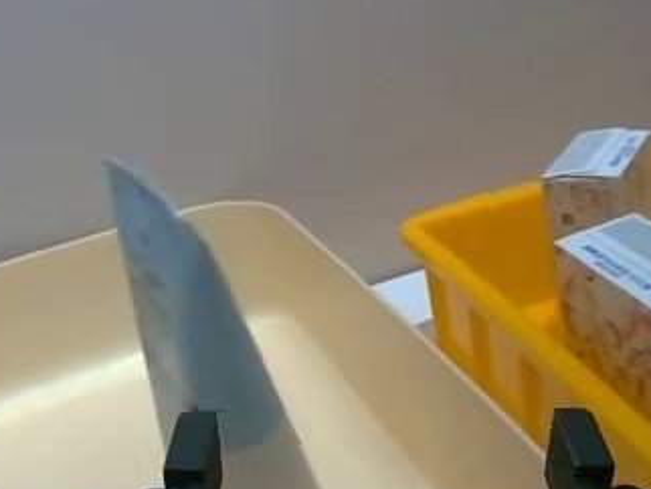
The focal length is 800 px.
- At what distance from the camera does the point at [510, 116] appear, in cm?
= 50.4
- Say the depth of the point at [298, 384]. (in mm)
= 414
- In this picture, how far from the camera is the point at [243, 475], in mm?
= 208
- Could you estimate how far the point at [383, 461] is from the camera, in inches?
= 13.6
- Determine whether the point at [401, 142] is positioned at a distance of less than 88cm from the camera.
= Yes
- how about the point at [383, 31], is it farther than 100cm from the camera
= No
